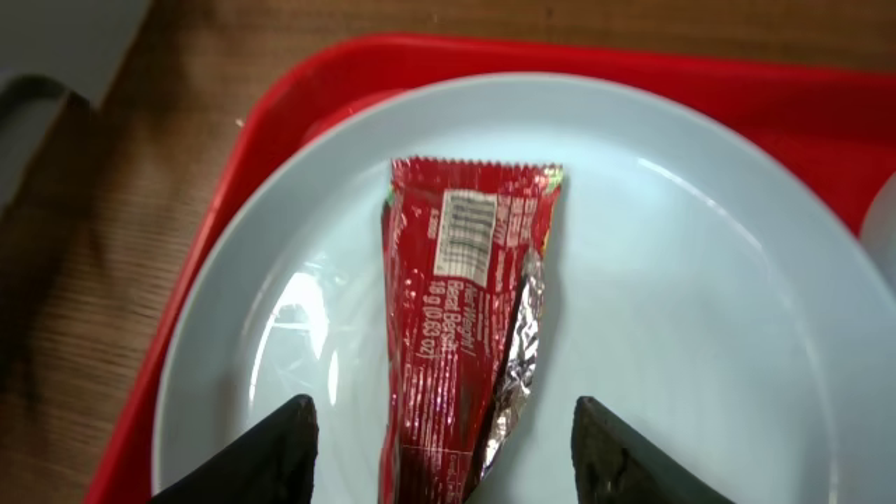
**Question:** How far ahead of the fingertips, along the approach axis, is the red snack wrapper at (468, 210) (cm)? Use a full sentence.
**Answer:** The remaining forward travel before the fingers are even with the red snack wrapper at (468, 210) is 6.3 cm.

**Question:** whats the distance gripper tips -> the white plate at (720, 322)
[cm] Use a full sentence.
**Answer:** The distance from the fingertips to the white plate at (720, 322) is 9.2 cm.

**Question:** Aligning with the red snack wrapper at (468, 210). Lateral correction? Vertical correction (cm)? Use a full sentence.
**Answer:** In its own frame, the gripper should go toward the red snack wrapper at (468, 210) by 0.7 cm to the right and 2.3 cm up.

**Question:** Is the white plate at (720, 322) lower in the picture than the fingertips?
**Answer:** No.

